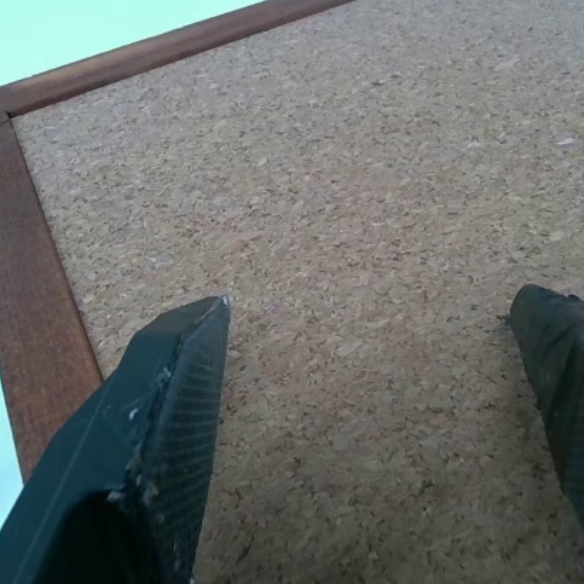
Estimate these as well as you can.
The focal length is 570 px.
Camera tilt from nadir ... 40 deg
